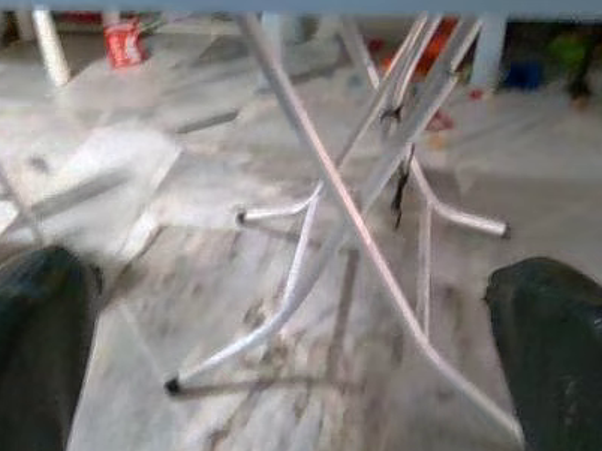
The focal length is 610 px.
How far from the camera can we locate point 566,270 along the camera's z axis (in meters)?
0.095

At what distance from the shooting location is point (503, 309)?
0.100 metres

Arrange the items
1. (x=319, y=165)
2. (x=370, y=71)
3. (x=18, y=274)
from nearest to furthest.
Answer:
(x=18, y=274) < (x=319, y=165) < (x=370, y=71)

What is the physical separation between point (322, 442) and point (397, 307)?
0.833ft

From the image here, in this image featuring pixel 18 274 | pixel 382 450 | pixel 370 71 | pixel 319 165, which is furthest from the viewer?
pixel 370 71

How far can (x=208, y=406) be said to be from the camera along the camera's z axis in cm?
98.7

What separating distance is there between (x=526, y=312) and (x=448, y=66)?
0.683 m

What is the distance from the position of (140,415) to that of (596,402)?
0.994 meters

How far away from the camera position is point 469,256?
1268 millimetres

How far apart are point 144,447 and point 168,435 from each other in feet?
0.135

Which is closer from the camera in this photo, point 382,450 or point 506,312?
point 506,312

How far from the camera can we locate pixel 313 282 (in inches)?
34.54

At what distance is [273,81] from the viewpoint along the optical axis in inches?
26.70

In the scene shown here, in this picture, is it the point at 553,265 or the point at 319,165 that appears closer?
the point at 553,265

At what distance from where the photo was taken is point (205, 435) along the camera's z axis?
940 millimetres

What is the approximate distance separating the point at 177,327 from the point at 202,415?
22.0cm

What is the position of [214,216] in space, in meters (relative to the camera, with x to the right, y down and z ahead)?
(-0.203, -0.018, 1.428)

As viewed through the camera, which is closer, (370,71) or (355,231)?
(355,231)

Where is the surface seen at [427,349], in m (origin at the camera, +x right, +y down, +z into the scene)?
(0.184, 0.183, 0.890)

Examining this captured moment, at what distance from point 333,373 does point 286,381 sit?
0.266 ft

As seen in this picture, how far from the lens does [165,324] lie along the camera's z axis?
1.145 m

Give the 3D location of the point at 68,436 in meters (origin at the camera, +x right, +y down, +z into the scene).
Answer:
(-0.032, 0.029, 0.081)

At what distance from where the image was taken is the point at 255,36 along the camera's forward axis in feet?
1.999
